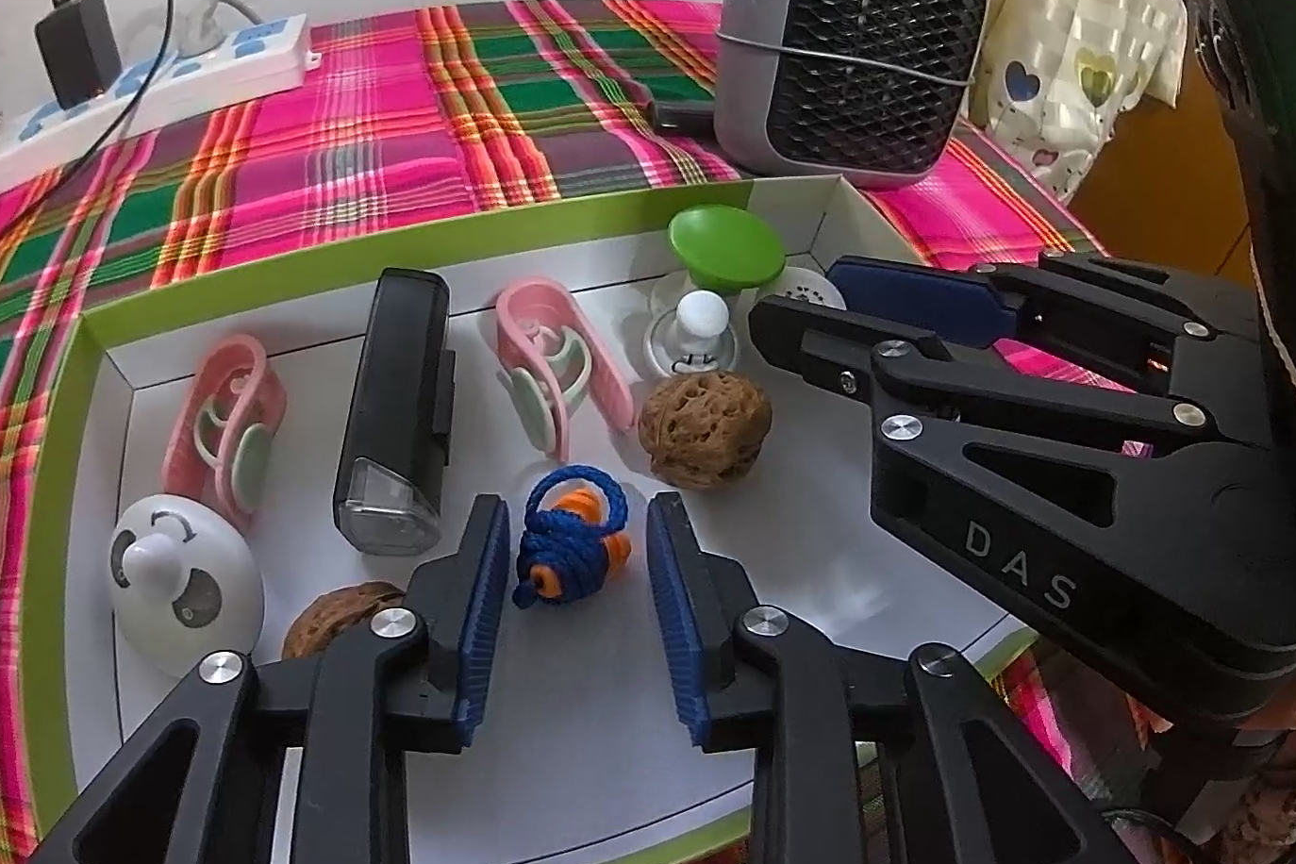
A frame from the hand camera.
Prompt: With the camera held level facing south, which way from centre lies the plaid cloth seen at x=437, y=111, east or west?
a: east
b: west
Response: a

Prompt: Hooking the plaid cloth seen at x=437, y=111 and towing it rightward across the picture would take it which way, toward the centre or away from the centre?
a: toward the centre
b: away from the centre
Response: a

